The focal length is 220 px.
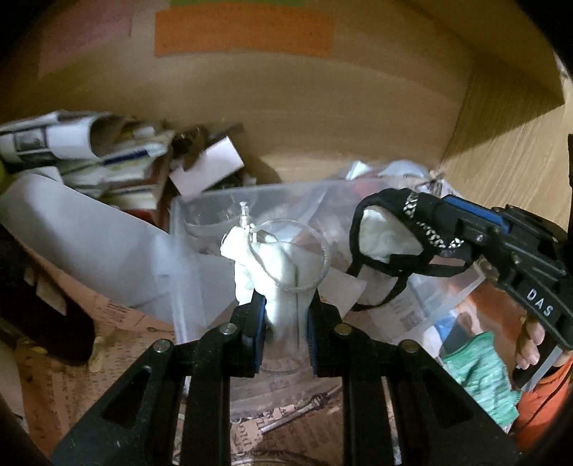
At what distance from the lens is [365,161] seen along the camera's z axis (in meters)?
0.34

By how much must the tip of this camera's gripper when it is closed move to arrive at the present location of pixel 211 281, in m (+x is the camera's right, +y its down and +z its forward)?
(-0.070, 0.011, 0.066)

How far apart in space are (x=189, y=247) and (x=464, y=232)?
224mm

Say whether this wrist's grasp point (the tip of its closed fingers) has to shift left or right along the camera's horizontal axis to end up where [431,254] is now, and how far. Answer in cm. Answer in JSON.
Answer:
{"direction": "right", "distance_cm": 9.8}

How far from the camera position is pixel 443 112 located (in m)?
0.29

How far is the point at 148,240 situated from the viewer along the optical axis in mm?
166

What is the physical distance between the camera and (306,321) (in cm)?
8.8

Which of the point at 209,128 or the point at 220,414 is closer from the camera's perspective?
the point at 220,414

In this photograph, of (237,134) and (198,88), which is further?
(237,134)

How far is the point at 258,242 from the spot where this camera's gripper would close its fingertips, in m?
0.05

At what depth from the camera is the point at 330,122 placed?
273 mm

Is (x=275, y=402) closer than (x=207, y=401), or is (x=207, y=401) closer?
(x=207, y=401)

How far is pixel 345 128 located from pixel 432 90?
19.1 cm

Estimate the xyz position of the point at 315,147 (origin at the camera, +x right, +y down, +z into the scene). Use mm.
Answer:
(42, -121, 299)

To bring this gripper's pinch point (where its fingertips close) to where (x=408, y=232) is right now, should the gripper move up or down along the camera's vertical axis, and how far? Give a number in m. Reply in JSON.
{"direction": "up", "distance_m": 0.034}

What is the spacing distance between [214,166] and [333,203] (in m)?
0.14

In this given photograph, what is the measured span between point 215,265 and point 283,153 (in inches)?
6.99

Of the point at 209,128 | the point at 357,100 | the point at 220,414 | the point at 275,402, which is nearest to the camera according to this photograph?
the point at 220,414

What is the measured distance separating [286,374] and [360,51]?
35.9 centimetres

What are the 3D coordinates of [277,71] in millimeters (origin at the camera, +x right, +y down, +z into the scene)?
(-10, -185, 206)

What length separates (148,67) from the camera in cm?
15.1

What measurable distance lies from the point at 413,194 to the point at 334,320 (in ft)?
0.33

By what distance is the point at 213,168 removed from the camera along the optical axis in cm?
20.0

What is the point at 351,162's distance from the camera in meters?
0.34

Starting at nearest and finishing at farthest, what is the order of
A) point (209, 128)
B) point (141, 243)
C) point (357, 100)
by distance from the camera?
point (141, 243)
point (209, 128)
point (357, 100)

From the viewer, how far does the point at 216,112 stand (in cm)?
22.2

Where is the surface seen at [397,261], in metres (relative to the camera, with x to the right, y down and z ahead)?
(0.080, 0.022, 0.145)
